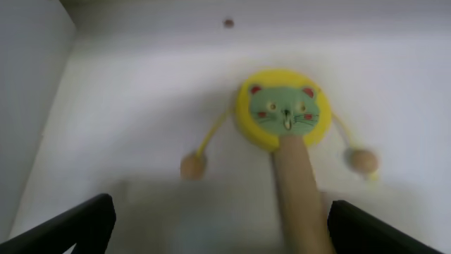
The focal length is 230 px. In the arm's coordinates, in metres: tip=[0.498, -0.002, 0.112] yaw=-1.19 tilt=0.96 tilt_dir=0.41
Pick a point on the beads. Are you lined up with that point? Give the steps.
Beads: pixel (190, 166)
Where the gripper would land if it went straight down: (226, 205)
Error right in the image ≈ -0.019 m
Error up in the image ≈ 0.020 m
Image right, in the arm's axes = (cos(yaw), sin(yaw)) = (cos(-1.19), sin(-1.19)) = (0.372, -0.928)
Image up, in the arm's axes = (-sin(yaw), cos(yaw)) = (0.928, 0.372)
Move = error right × image right + error up × image up = -0.019 × (0.372, -0.928) + 0.020 × (0.928, 0.372) = (0.011, 0.025) m
Goal = tip + move = (0.498, -0.002) + (0.011, 0.025) = (0.509, 0.023) m
Length of the move = √(0.011² + 0.025²) = 0.027 m
Lined up (within 0.02 m)? 0.027 ≥ 0.02, so no
